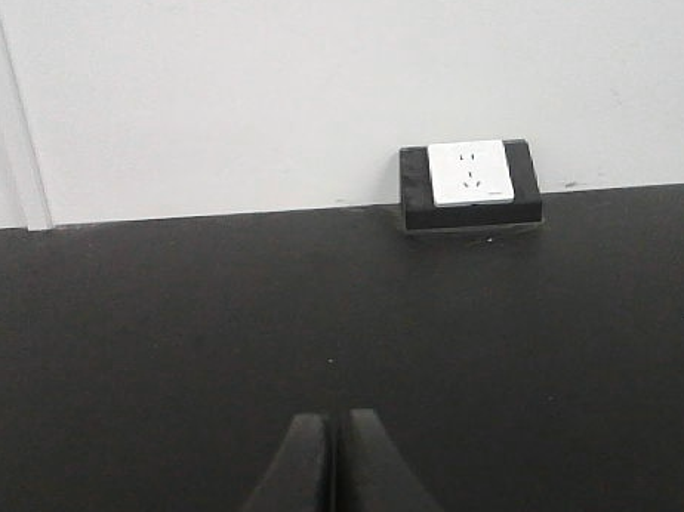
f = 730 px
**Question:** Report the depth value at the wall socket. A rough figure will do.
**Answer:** Roughly 80 cm from the viewpoint.

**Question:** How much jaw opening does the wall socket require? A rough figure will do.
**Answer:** Something like 8 cm.

